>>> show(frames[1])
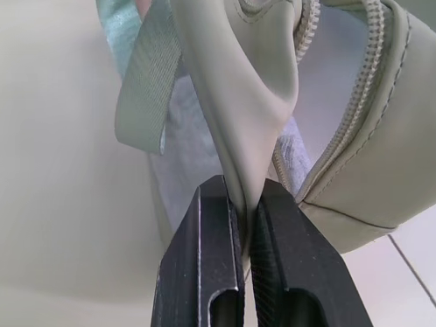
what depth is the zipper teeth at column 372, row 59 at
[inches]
around 3.1 inches

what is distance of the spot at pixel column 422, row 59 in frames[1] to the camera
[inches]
around 3.2 inches

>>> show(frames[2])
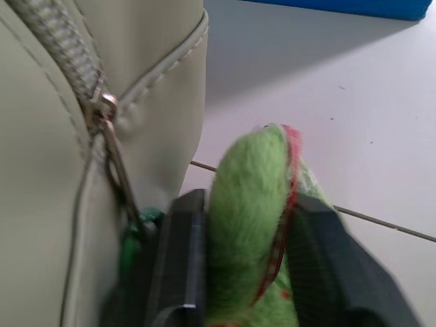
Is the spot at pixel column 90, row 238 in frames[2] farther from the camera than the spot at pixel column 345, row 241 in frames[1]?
no

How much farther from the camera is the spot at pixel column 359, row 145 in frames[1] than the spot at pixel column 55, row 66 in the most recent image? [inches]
0.9 inches

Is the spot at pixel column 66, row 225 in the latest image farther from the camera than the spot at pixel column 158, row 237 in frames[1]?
no

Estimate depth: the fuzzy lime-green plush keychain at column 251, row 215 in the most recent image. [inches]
around 2.9 inches

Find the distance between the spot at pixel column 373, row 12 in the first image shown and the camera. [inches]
around 3.2 inches

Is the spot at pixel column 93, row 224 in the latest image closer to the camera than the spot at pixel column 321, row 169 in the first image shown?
yes

